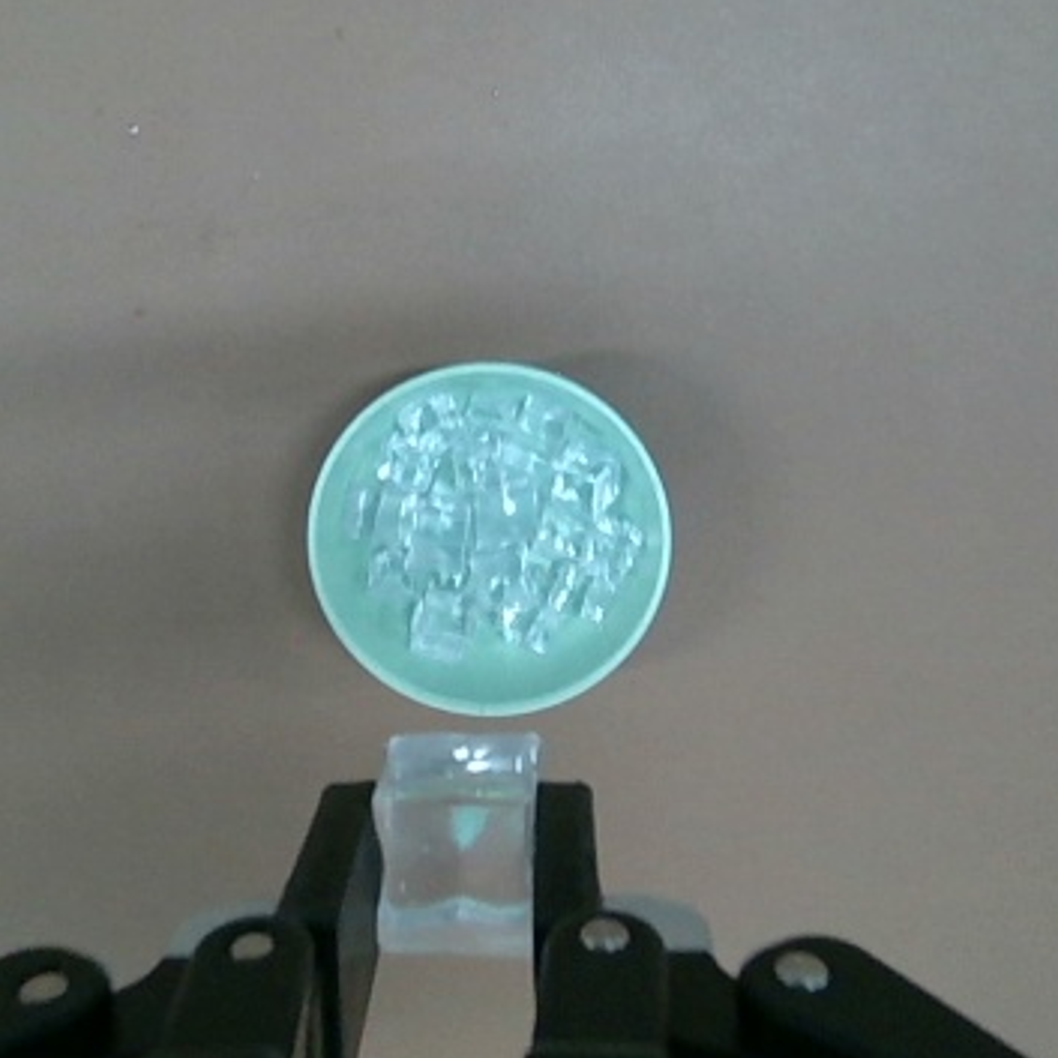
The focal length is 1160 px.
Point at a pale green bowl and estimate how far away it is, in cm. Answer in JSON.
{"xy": [496, 681], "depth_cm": 45.8}
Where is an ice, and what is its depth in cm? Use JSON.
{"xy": [454, 801], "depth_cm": 14.3}
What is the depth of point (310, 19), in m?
0.447
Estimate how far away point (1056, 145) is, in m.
0.452
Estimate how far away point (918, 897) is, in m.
0.510
